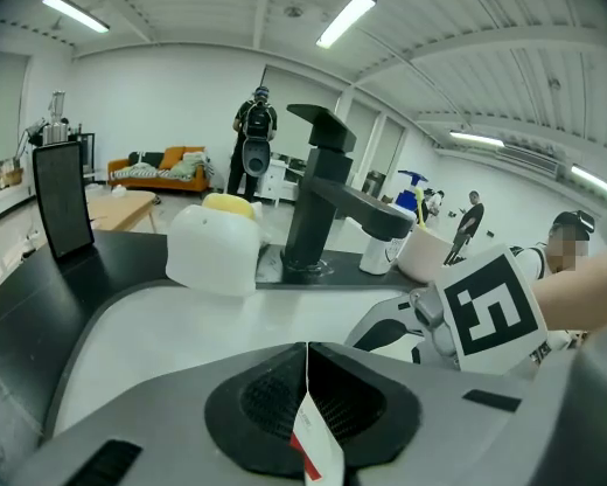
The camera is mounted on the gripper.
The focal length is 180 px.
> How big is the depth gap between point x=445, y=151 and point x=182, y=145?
~1.0 meters
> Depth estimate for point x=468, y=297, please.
~0.1 meters
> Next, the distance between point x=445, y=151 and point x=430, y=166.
~0.6 meters
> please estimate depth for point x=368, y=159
~3.8 meters
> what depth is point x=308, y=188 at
~0.2 meters
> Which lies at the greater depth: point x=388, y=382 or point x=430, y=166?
point x=430, y=166
